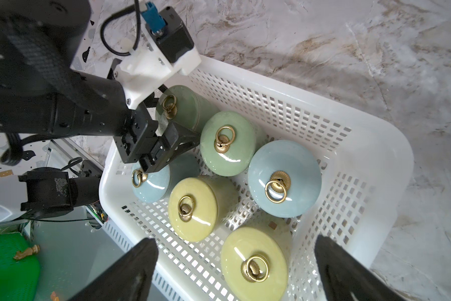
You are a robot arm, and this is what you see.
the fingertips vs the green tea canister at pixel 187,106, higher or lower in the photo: Lower.
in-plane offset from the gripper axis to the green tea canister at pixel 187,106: Left: 7.1 centimetres, up: 3.2 centimetres.
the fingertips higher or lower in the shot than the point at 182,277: Higher.
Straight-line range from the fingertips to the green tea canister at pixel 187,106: 19.1 centimetres.
